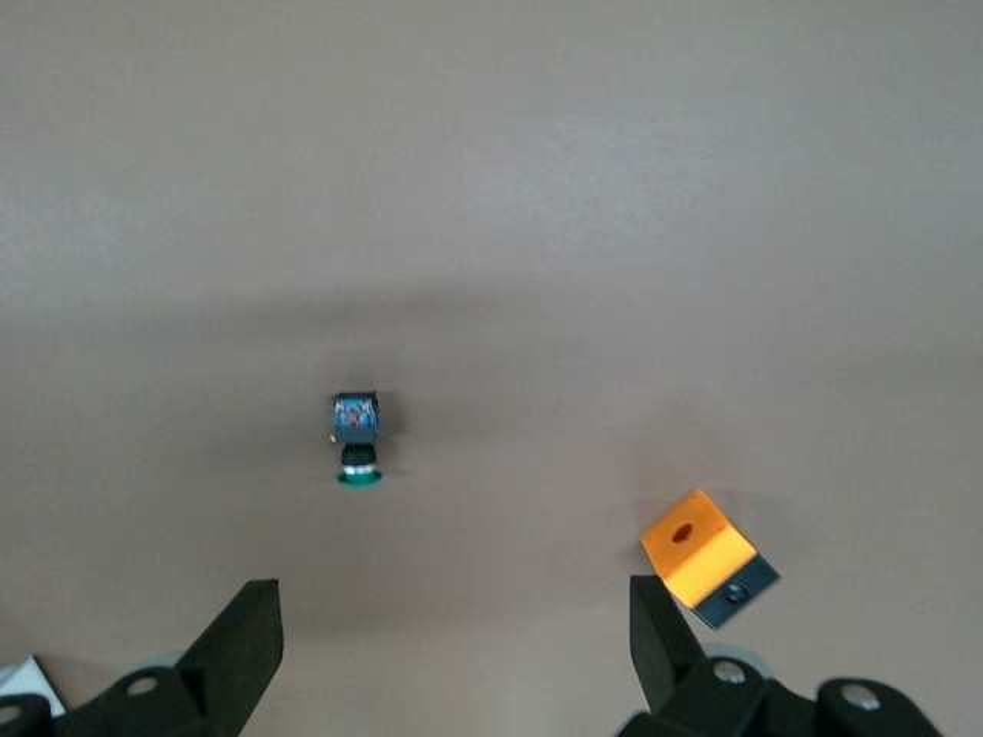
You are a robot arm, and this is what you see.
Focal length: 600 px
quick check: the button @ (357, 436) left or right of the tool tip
left
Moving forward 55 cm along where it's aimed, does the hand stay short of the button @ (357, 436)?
no
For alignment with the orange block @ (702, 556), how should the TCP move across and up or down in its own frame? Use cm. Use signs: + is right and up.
17.7, -12.1
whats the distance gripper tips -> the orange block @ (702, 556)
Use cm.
36.1
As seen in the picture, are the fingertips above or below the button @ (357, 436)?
below
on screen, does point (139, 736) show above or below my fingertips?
below
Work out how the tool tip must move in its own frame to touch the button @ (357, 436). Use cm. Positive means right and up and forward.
-10.1, -3.4, 33.1
